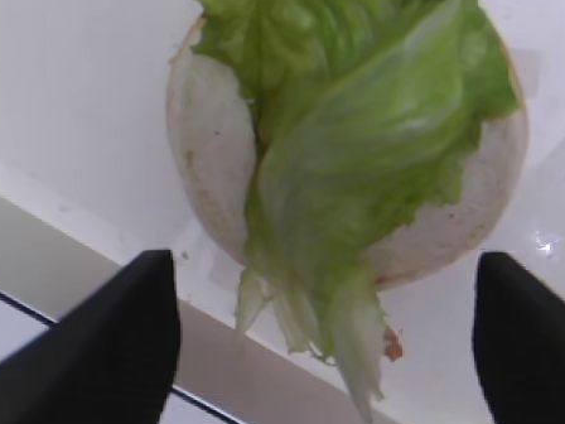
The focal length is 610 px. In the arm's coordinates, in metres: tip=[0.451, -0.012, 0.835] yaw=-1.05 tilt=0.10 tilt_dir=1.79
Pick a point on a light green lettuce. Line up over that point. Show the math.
Light green lettuce: at (349, 138)
Spot straight below the gripper: (336, 238)
Offset right in the picture ≈ 0.002 m
Offset up in the picture ≈ 0.026 m
Picture right, in the arm's axes = (cos(yaw), sin(yaw)) = (cos(-1.05), sin(-1.05)) = (0.498, -0.867)
Picture up, in the arm's axes = (-sin(yaw), cos(yaw)) = (0.867, 0.498)
Move = offset right * picture right + offset up * picture up = 0.002 * (0.498, -0.867) + 0.026 * (0.867, 0.498) = (0.024, 0.011) m
New position = tip + move = (0.451, -0.012) + (0.024, 0.011) = (0.475, -0.001) m
Distance to move = sqrt(0.024^2 + 0.011^2) = 0.026 m
Lined up already (within 0.02 m)? 0.026 >= 0.02, so no
